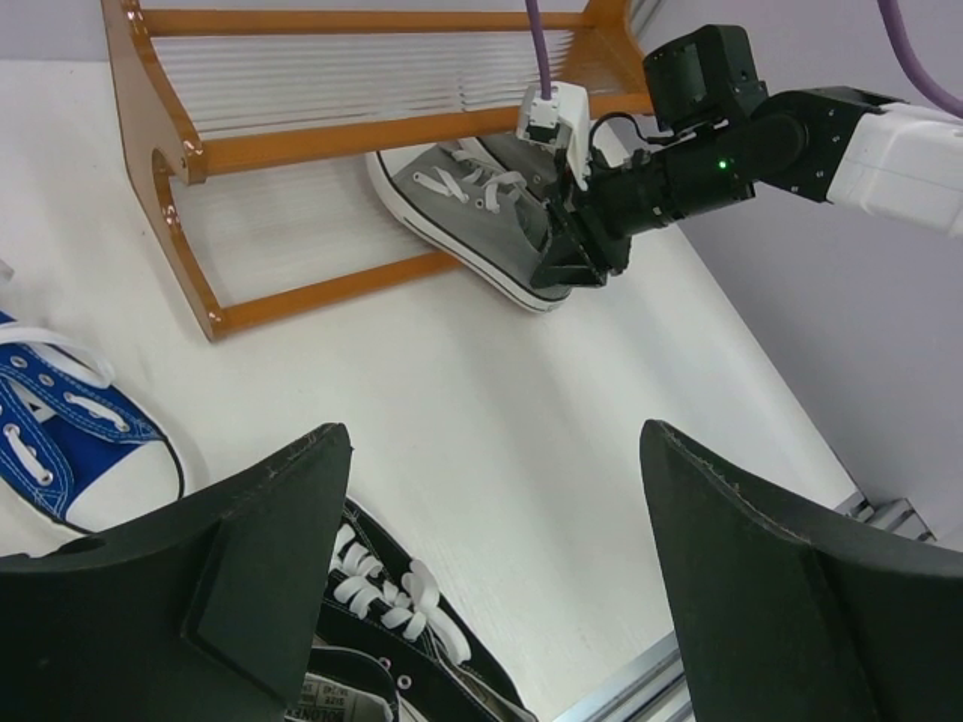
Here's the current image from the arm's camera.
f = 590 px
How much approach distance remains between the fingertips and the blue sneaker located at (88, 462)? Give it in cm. 10.1
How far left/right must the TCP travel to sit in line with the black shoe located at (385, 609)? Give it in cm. left 6.5
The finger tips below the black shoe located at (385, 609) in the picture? no
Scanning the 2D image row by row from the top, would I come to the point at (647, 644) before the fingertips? no
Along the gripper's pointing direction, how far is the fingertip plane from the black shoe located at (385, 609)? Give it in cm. 3.4
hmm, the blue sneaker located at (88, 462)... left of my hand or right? left
